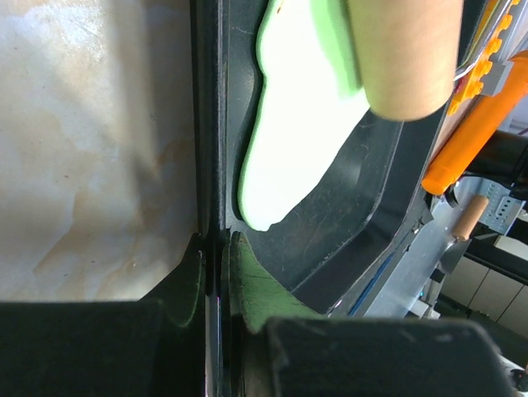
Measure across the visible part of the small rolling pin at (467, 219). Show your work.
Physical size ≈ 10.6 cm
Edges: (457, 239), (482, 195)
Size in the image = sqrt((482 - 457)^2 + (239 - 195)^2) = 51 px
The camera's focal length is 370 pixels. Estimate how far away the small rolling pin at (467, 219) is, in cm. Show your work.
Distance = focal length * physical size / size in the image = 370 * 10.6 / 51 = 76.9 cm
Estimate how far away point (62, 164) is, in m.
0.101
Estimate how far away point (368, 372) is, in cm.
3.1
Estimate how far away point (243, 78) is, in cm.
13.5
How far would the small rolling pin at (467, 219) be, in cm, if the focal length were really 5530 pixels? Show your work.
Distance = focal length * physical size / size in the image = 5530 * 10.6 / 51 = 1149.4 cm
